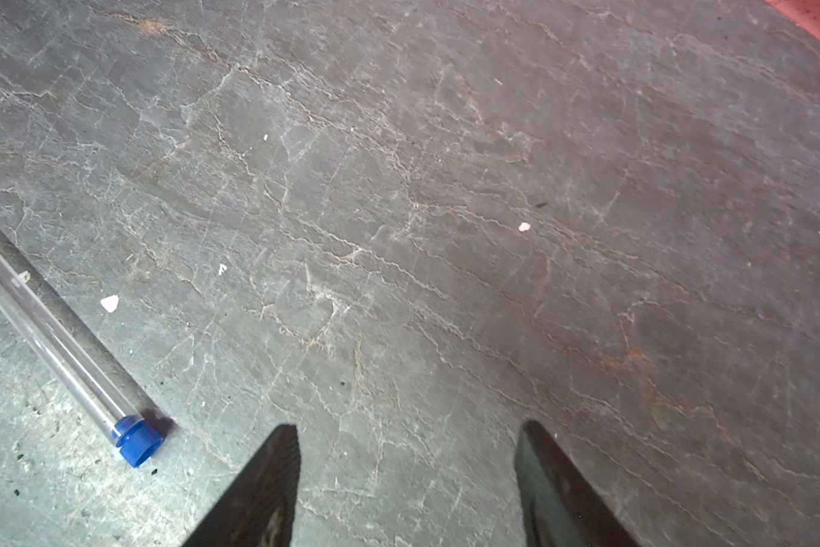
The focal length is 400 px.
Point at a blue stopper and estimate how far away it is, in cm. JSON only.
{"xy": [138, 443], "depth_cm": 19.0}
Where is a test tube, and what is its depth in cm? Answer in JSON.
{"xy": [98, 396], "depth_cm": 20.0}
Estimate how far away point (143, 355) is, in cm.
21.4
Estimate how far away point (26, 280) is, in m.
0.218
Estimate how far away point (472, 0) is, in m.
0.296
